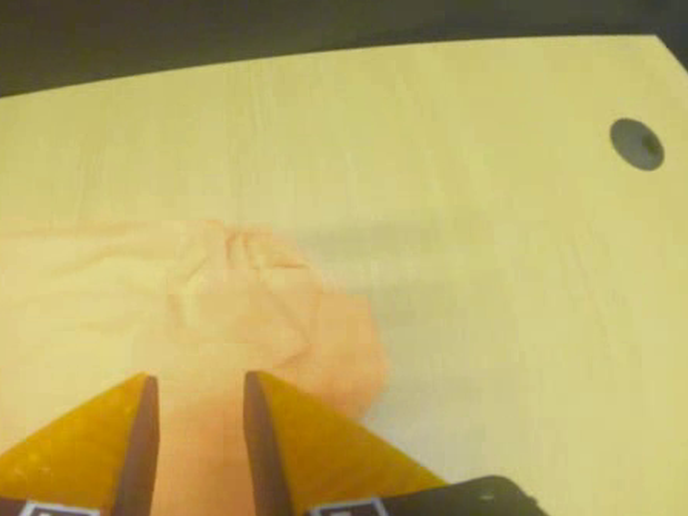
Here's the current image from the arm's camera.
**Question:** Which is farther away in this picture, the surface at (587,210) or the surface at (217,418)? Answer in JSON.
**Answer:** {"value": "surface at (587,210)"}

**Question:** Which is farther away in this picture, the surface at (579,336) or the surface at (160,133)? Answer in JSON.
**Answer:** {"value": "surface at (160,133)"}

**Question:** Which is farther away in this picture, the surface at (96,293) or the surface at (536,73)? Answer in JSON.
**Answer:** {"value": "surface at (536,73)"}

